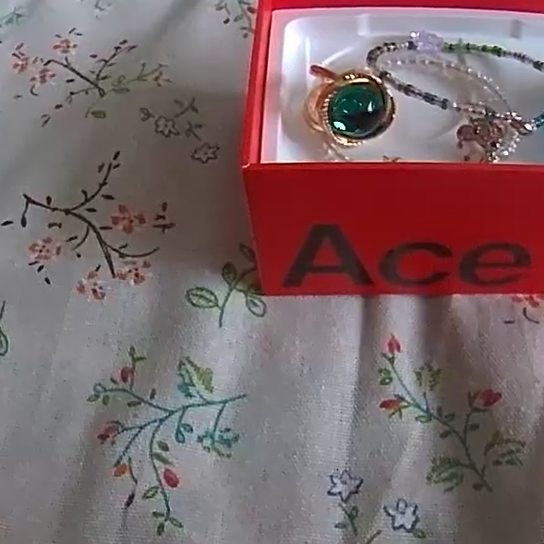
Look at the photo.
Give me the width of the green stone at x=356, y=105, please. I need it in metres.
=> 0.017 m.
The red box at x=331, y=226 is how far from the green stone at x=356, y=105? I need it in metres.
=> 0.036 m.
